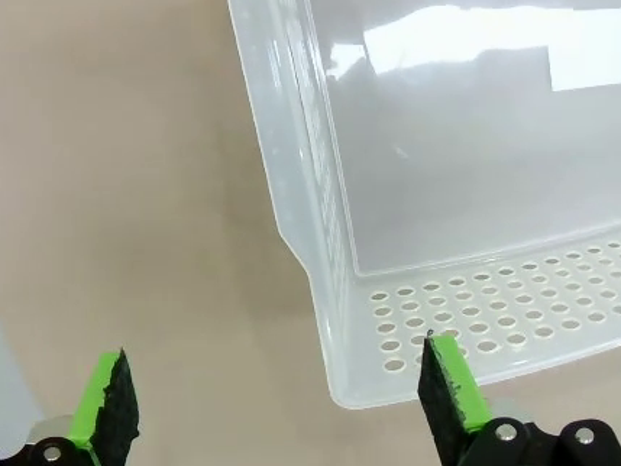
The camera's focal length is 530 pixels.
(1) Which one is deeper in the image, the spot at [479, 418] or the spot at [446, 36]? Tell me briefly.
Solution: Probably the spot at [446, 36].
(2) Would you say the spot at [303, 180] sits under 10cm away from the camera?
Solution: no
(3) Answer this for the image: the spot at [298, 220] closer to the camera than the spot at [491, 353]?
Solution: yes
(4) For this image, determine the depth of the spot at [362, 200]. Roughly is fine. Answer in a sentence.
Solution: Its depth is about 23cm.
